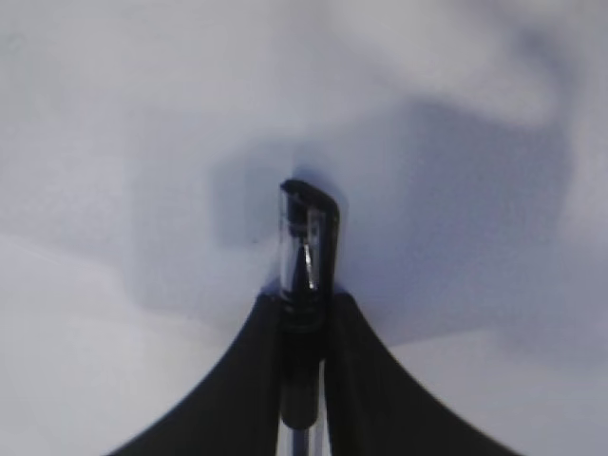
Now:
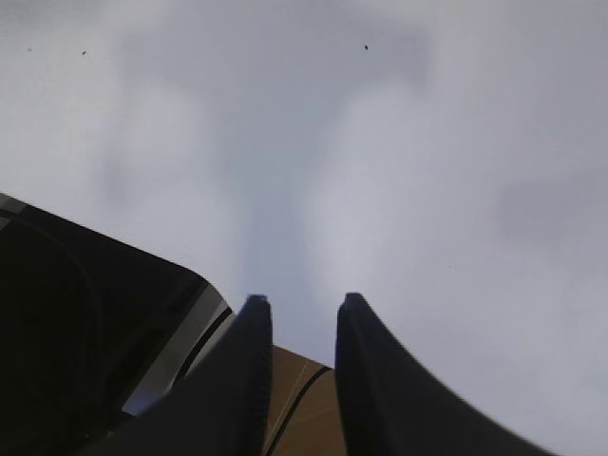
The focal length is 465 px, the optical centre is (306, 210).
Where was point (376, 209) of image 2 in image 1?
out of view
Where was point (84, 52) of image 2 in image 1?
out of view
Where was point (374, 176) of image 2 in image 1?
out of view
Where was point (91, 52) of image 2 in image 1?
out of view
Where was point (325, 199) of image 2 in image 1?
out of view
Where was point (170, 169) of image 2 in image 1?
out of view
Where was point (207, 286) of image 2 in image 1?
out of view
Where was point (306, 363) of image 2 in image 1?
out of view
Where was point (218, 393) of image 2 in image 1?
on the gripper
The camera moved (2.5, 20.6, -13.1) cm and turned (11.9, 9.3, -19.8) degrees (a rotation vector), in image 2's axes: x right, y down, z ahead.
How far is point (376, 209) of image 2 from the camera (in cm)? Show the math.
Match in image 1: out of view, so can't triangulate
Estimated depth ≈ 27.4 cm
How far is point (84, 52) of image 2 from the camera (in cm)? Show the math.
Match in image 1: out of view, so can't triangulate
Estimated depth ≈ 25.5 cm
